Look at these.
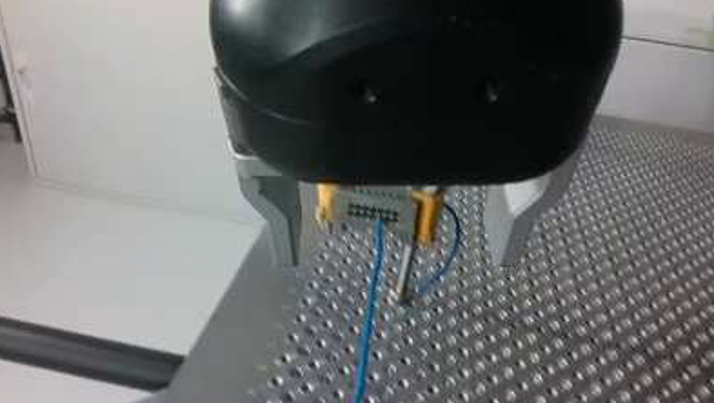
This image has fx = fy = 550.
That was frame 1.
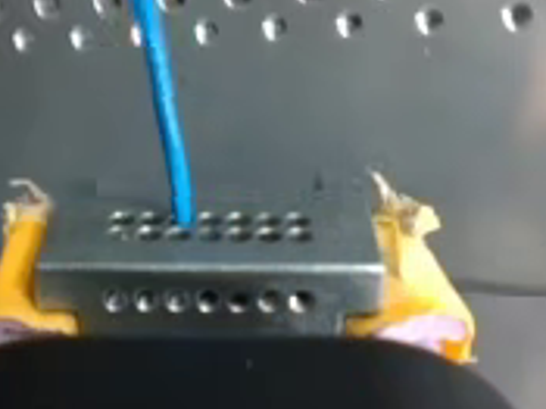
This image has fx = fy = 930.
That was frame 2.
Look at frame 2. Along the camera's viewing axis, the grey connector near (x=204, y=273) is 12 centimeters out.
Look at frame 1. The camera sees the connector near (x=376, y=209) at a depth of 28 centimeters.
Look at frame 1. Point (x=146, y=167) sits 166 centimeters from the camera.
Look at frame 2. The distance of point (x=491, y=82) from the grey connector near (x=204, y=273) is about 14 centimeters.
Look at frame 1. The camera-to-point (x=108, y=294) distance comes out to 141 centimeters.
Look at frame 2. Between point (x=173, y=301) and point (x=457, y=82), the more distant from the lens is point (x=457, y=82).
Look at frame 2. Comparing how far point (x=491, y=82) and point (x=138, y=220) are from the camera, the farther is point (x=491, y=82).
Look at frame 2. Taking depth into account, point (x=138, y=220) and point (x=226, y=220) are 1 centimeter apart.
